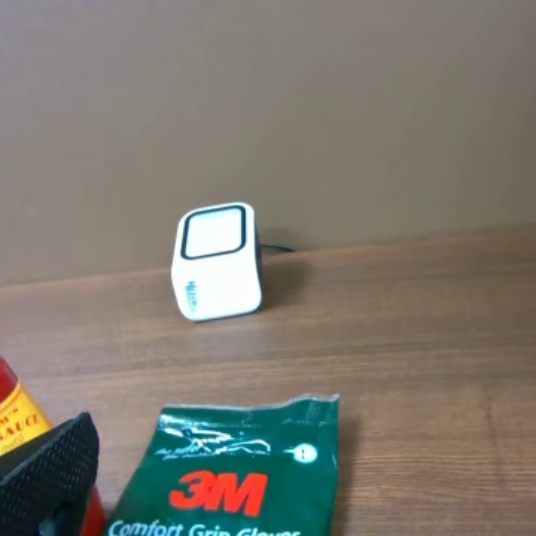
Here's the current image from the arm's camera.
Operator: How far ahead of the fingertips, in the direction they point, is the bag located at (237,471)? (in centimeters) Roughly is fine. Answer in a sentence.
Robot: The bag lies ahead of the gripper tips, along the gripper axis, by 15 cm.
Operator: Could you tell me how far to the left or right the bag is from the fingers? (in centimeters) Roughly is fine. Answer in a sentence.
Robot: Measured sideways from the fingers, the position of the bag is 6 cm to the left.
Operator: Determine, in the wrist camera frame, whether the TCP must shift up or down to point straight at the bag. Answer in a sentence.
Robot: In this camera frame, the fingers aim at the bag once they move down.
